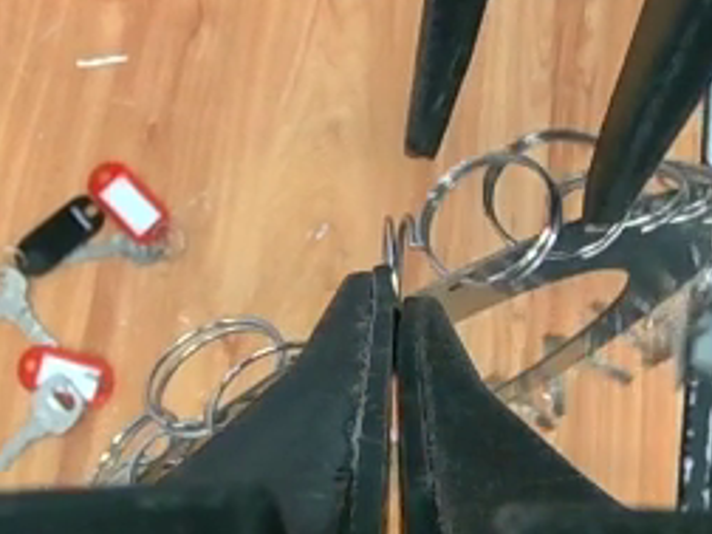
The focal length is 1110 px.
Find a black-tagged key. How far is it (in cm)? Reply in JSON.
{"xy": [77, 218], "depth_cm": 52.7}
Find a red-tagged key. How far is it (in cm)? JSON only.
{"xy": [128, 199], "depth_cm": 52.6}
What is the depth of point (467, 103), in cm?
52.5
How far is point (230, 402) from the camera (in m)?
0.492
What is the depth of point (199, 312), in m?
0.510
